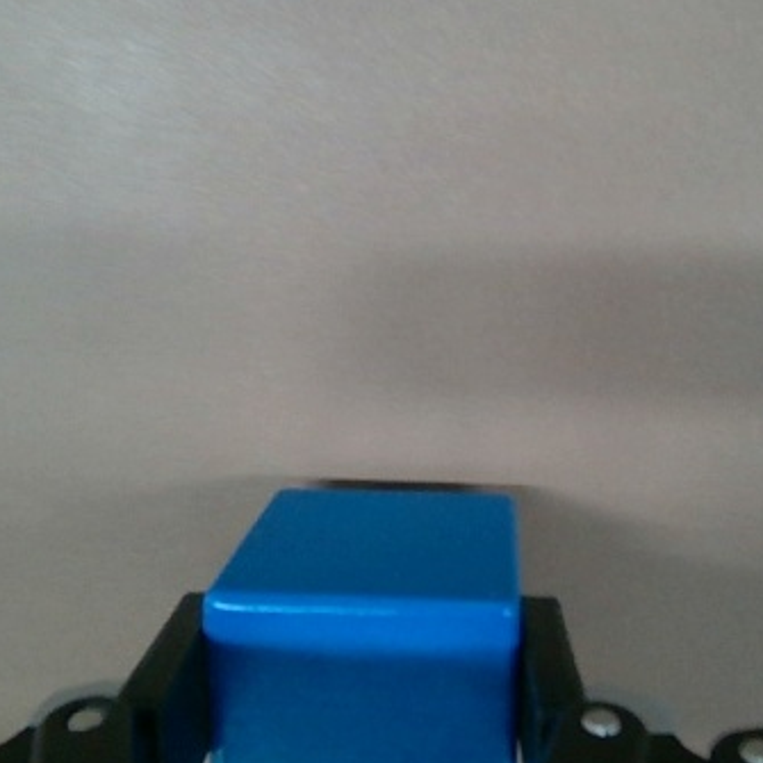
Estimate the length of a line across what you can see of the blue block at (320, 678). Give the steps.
Actual size: about 4.7 cm
Edges: (212, 678), (513, 678)
Apparent size = 513 - 212 = 301 px
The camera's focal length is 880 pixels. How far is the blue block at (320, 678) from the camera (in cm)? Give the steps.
Distance from the camera = focal length * actual size / apparent size = 880 * 4.7 / 301 = 13.7 cm
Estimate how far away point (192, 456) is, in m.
0.194
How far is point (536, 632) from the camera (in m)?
0.140
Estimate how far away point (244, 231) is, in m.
0.185
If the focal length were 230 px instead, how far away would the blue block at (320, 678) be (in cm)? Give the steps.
Distance from the camera = focal length * actual size / apparent size = 230 * 4.7 / 301 = 3.6 cm
